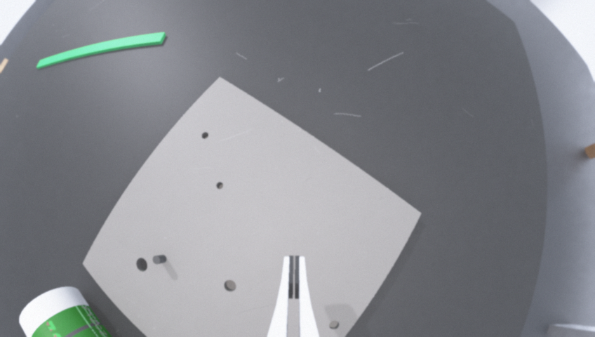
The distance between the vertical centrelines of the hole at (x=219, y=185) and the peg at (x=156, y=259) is 5.8cm.
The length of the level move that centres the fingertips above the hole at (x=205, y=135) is 9.1cm.
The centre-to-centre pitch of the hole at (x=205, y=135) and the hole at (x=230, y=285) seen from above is 9.2cm.
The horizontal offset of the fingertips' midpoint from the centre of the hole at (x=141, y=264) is 9.4cm.
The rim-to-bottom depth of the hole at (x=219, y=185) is 0.7cm.
